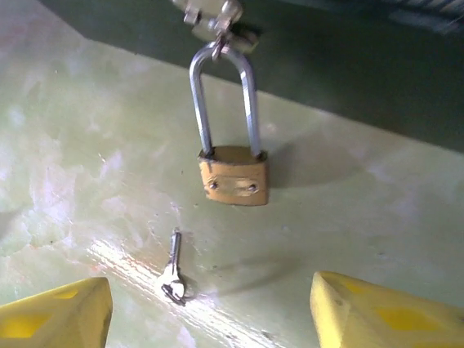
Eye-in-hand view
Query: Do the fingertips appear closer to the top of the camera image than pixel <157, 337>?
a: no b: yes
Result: b
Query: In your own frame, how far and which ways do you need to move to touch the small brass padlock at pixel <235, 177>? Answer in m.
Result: 0.011 m right; 0.010 m up; 0.053 m forward
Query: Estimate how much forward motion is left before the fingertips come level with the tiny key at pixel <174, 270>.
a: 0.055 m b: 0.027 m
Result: a
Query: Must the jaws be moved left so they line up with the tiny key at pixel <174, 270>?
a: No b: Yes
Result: b
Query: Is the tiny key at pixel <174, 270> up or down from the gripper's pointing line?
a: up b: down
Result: b
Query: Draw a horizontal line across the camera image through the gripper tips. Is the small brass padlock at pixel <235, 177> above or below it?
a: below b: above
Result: b
